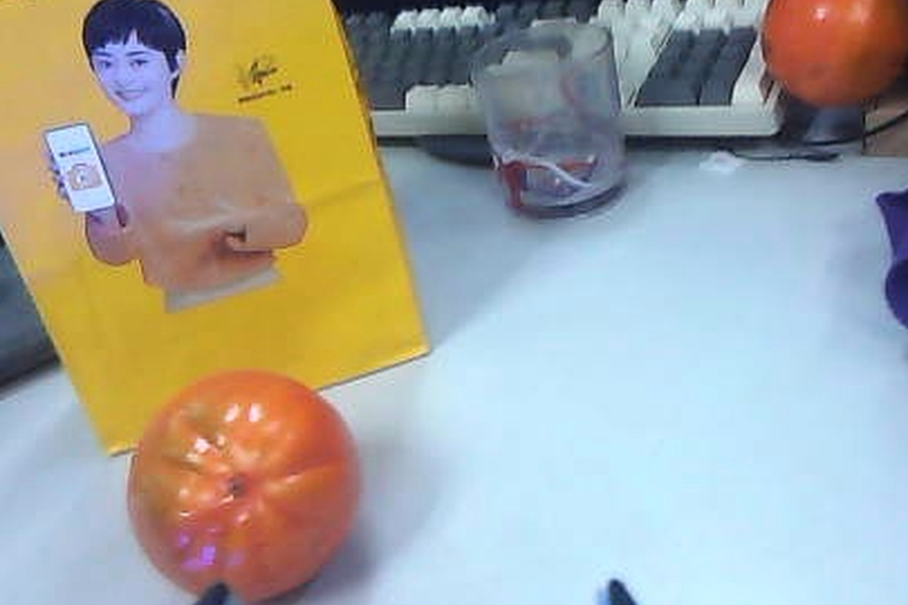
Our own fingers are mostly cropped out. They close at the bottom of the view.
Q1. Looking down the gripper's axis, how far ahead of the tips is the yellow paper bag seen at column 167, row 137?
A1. 29.2 centimetres

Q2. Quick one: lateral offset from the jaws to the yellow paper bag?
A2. 13.5 centimetres left

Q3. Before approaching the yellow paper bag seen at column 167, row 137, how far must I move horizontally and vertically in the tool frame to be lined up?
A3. 13.5 centimetres left / 10.7 centimetres down

